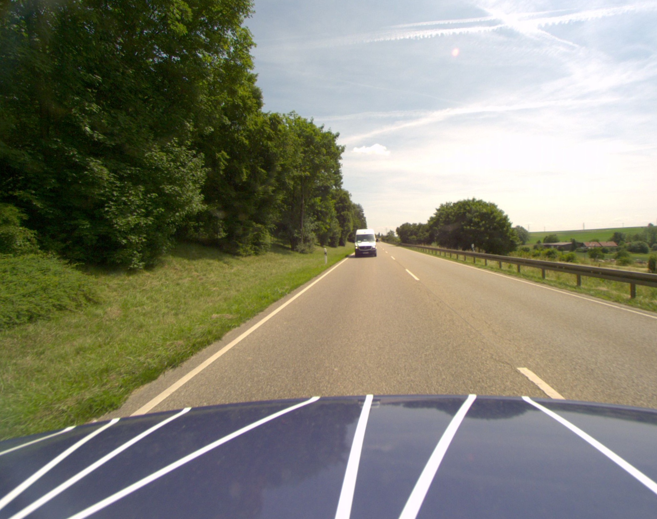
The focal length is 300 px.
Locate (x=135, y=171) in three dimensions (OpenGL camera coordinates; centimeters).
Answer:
(-676, 319, -1188)

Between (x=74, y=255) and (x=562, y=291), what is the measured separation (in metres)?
15.8

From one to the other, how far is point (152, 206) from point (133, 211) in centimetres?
78

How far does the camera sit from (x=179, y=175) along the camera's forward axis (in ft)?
44.0

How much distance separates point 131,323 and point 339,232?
56548 mm

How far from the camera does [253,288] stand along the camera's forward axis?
11747 millimetres

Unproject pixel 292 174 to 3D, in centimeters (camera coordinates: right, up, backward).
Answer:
(-293, 775, -2776)

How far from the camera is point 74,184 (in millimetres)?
10810

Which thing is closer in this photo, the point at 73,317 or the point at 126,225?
the point at 73,317

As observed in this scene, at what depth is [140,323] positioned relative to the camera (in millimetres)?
8013

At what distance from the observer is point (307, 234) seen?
35.9 m

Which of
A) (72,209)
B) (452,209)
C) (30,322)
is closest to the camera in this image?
(30,322)

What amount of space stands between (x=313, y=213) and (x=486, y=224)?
25498mm

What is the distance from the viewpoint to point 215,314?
765cm

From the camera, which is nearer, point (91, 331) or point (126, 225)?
point (91, 331)

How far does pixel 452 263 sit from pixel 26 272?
19834 mm

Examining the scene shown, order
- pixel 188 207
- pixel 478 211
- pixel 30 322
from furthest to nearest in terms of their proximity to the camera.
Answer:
pixel 478 211 → pixel 188 207 → pixel 30 322

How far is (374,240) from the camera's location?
29.9 meters

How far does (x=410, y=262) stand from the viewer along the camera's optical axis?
2079cm

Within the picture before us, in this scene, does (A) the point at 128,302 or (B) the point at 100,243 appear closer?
(A) the point at 128,302

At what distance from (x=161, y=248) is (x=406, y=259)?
16304 millimetres

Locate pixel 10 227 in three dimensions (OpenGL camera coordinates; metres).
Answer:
(-7.74, 0.85, -8.75)

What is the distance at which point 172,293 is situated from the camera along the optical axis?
36.8ft
